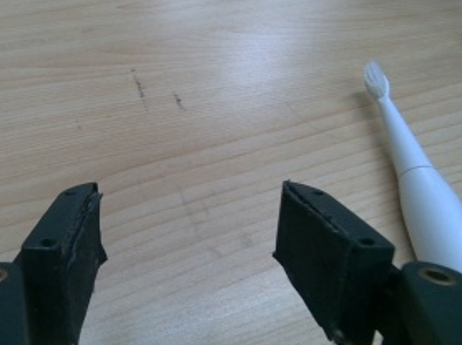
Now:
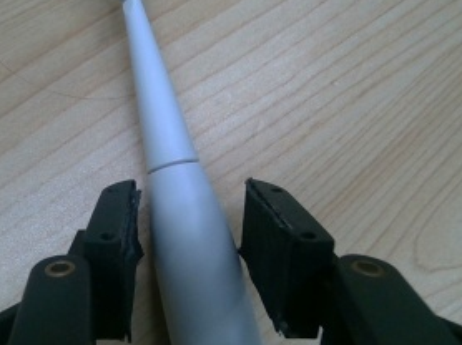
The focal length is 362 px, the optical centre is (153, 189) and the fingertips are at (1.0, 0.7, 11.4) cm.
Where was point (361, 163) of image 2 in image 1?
out of view
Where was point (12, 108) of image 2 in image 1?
[304, 136]
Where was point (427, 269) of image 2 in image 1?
out of view
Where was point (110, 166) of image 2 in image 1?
[365, 176]
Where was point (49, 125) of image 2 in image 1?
[325, 148]
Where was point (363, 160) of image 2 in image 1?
out of view
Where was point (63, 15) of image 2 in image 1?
[333, 103]
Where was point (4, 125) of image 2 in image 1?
[300, 143]
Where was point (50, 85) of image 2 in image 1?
[326, 131]
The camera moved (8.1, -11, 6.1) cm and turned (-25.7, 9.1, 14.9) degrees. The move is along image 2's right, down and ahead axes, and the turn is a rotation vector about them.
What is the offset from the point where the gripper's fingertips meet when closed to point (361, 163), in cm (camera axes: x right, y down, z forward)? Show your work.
In image 1: out of view, so can't triangulate
Depth by eye ~ 12.4 cm
Right of the camera = (x - centre x) * depth / focal length = (361 - 153) * 12.4 / 362 = 7.1 cm
Down from the camera = (y - centre y) * depth / focal length = (163 - 189) * 12.4 / 362 = -0.9 cm
From the fingertips = (right, down, depth) - fingertips = (7.1, -0.9, 12.4) - (1.0, 0.7, 11.4) = (6.1, -1.6, 1.0) cm
Between the fingers? no
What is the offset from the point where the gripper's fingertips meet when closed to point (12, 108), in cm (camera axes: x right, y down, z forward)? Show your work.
In image 1: (304, 136)
Lens distortion: small
Corrected for the turn = (304, 136) rotated by (25.7, -9.1, -14.9) degrees = (220, -84)
Disparity in x = 220 - 12 = 208 px
Pixels from centre = 220 - 153 = 67 px
Depth = (focal length * move right - pixels from centre * move ahead) / disparity = (362 * 8.1 - 67 * 6.1) / 208 = (2932.2 - 408.7) / 208 = 2523.5 / 208 = 12.1 cm
Right of the camera = (x - centre x) * depth / focal length = (12 - 153) * 12.1 / 362 = -4.7 cm
Down from the camera = (y - centre y) * depth / focal length = (108 - 189) * 12.1 / 362 = -2.7 cm
From the fingertips = (right, down, depth) - fingertips = (-4.7, -2.7, 12.1) - (1.0, 0.7, 11.4) = (-5.7, -3.4, 0.7) cm
Between the fingers? no
